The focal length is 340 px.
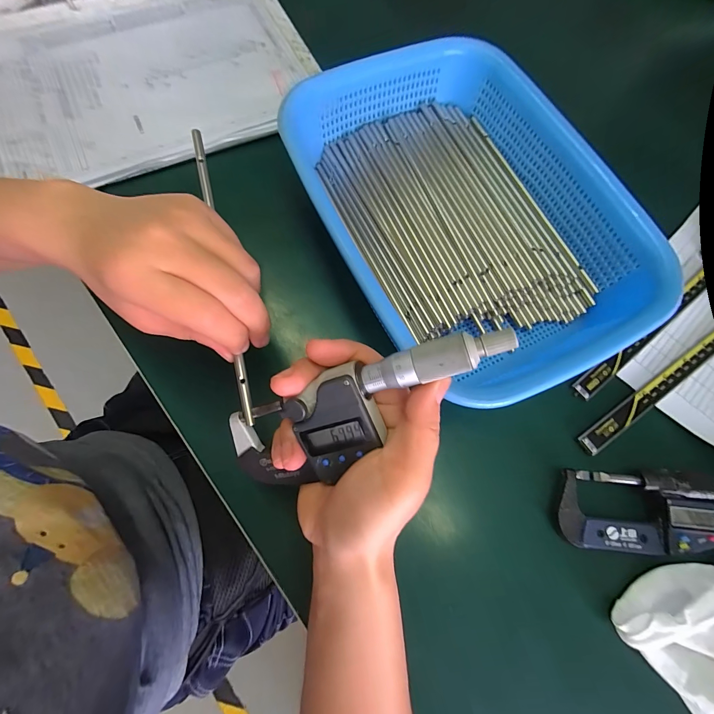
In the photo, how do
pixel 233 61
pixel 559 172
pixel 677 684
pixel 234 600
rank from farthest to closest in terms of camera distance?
pixel 233 61 → pixel 234 600 → pixel 559 172 → pixel 677 684

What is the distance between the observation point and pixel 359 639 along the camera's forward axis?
167mm

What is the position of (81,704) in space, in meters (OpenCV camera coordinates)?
(-0.122, 0.154, 0.149)

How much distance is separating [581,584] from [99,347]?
124.4cm

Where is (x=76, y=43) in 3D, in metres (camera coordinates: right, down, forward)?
(-0.287, -0.321, 0.345)

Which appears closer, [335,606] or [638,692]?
[335,606]

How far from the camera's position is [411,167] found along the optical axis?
0.31 m

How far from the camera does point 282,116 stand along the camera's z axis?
25.5 cm

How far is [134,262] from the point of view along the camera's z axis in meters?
0.15

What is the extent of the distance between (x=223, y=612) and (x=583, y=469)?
13.20 inches

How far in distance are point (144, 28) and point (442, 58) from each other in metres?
0.33

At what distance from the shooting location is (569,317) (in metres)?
0.29

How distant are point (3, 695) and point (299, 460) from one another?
0.467 ft

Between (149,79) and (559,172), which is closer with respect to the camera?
(559,172)

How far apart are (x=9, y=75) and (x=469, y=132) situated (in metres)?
0.45

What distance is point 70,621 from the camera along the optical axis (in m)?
0.16

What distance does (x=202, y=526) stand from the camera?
12.66 inches

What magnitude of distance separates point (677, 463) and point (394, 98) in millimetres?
381

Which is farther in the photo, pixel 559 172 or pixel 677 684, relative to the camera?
pixel 559 172

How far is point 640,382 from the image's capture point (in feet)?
0.91

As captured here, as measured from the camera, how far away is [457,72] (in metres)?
0.30

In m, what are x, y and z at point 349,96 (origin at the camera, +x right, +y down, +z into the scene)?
(-0.006, -0.222, 0.287)

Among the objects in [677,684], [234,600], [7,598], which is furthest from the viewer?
[234,600]
